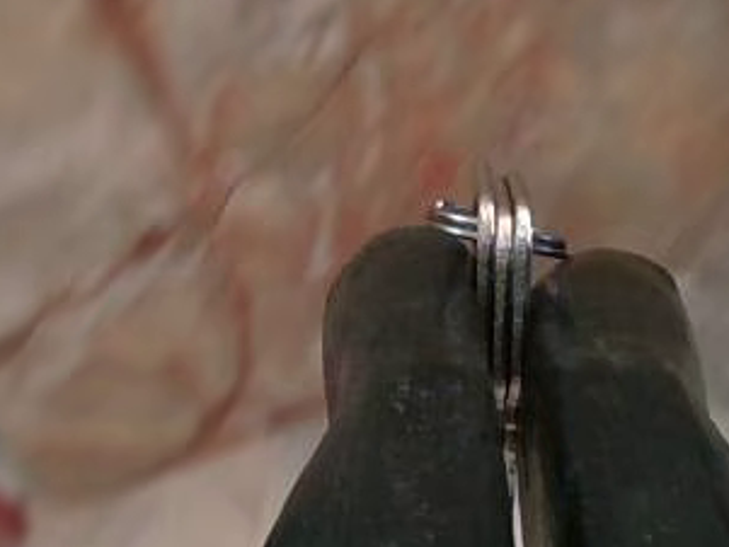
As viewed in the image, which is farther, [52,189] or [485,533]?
[52,189]

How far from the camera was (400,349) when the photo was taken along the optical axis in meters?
0.08

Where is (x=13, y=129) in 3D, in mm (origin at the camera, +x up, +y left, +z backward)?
(63, 153, -435)

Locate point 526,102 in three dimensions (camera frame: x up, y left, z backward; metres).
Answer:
(0.092, -0.088, -0.524)

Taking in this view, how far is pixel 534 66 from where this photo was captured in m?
0.51

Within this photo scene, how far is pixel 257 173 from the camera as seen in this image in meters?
0.49

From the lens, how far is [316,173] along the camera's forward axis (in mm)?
508

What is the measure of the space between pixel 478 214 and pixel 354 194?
1.425 feet

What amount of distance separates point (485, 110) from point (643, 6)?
0.10 m

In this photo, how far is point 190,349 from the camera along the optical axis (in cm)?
56.7

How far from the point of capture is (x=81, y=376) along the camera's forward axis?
55.1 cm

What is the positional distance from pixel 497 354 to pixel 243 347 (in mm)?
498

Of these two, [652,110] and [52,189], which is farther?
[652,110]

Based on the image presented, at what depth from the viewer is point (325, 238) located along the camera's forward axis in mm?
543

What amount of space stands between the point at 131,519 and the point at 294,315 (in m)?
0.39

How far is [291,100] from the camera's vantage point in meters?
0.47

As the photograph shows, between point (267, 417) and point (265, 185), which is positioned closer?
point (265, 185)
